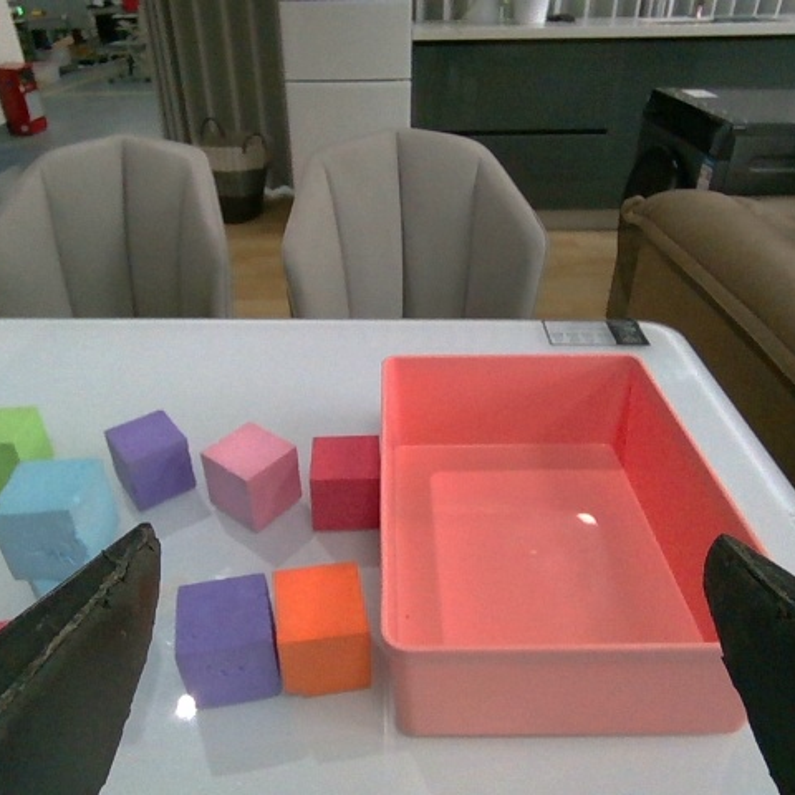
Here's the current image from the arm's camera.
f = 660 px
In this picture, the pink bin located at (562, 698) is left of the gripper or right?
Right.
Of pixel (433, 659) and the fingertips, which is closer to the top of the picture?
The fingertips.
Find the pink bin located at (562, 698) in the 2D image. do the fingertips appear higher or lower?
Higher.
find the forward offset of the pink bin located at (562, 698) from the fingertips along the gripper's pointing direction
17.6 centimetres.
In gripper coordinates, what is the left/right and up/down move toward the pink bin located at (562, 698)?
Right by 10.1 centimetres / down by 27.8 centimetres.
